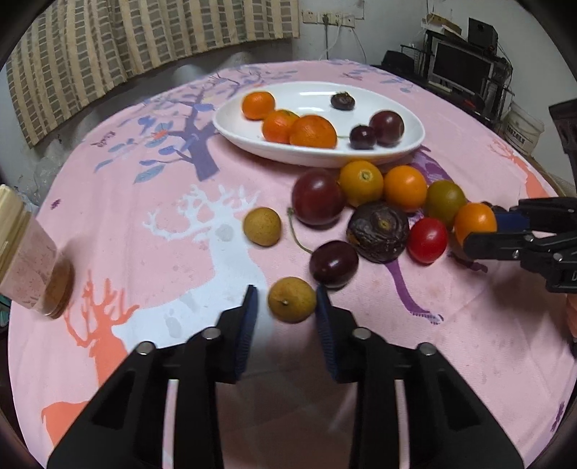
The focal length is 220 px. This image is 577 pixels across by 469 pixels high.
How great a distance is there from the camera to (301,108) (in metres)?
0.29

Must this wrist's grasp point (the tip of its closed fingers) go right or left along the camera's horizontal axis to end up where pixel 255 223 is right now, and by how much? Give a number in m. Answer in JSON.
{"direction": "left", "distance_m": 0.019}

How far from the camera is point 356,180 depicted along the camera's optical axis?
145 millimetres

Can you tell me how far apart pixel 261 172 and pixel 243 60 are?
1.01 metres

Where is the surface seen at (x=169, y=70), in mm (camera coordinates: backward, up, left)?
(-684, 752, 524)

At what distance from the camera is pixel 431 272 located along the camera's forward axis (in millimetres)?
130

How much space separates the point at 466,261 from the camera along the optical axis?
0.13 meters

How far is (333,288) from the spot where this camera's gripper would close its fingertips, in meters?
0.03

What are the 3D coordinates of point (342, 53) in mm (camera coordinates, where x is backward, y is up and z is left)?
(-913, 1054, -327)

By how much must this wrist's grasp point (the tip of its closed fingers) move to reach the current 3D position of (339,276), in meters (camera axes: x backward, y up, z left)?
(0.013, 0.013, -0.030)

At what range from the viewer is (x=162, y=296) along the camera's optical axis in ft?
0.42

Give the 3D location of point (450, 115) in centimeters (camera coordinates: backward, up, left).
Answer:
(-30.0, 24.3, -32.8)

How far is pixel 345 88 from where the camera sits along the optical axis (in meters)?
0.30

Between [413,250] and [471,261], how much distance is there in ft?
0.21

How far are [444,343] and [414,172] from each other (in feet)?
0.41

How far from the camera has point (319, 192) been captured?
13.9cm

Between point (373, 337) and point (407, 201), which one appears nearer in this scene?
point (373, 337)

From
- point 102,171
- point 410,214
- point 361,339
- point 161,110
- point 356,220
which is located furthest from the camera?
point 161,110

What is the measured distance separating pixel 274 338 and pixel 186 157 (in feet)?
0.73

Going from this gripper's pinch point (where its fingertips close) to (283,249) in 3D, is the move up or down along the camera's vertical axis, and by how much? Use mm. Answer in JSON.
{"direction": "up", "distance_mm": 27}

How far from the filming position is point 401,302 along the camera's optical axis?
120mm

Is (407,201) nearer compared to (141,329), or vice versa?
(141,329)

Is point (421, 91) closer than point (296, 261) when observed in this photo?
No

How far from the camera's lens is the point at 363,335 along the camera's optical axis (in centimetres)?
7.3

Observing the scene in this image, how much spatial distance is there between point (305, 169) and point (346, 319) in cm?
14.6

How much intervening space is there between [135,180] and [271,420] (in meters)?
0.27

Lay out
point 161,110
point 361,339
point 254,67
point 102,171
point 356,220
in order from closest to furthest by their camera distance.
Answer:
point 361,339
point 356,220
point 102,171
point 161,110
point 254,67
